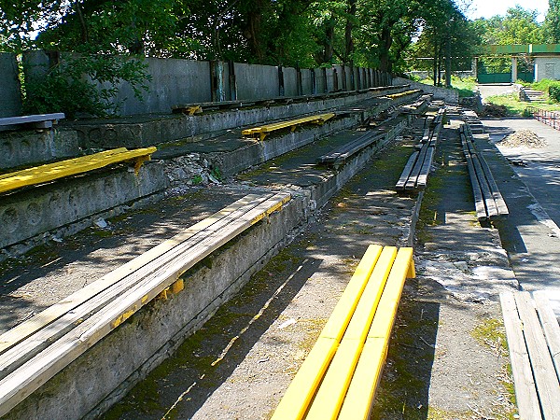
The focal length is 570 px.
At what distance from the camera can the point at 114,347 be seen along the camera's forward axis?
111 inches

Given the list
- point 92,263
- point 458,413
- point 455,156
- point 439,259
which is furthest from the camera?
point 455,156

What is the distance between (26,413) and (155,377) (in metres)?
0.92

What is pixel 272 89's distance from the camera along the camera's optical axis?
58.9ft

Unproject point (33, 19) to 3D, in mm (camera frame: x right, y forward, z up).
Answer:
(-4612, 10625, 3566)

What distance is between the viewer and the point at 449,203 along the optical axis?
9.37 m

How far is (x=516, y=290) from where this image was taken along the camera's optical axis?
15.7 feet

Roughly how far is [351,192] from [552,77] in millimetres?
76038

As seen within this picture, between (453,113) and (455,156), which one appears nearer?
(455,156)

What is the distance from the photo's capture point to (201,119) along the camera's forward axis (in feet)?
32.2

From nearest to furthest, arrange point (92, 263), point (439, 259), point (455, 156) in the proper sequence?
1. point (92, 263)
2. point (439, 259)
3. point (455, 156)

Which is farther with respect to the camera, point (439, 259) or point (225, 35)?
point (225, 35)

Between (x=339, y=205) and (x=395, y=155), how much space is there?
18.1 ft

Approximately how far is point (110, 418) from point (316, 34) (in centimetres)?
3373

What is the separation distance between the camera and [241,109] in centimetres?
1221

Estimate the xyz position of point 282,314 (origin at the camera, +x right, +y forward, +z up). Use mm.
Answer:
(16, 3918, -717)

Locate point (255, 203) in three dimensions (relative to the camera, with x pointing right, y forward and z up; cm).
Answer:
(-22, 505, 6)

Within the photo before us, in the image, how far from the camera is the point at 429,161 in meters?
11.3

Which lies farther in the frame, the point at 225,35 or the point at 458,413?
the point at 225,35

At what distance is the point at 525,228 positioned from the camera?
8852 millimetres

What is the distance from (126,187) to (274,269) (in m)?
1.64

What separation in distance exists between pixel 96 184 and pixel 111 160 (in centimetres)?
28

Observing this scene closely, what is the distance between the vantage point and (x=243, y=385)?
3041 millimetres
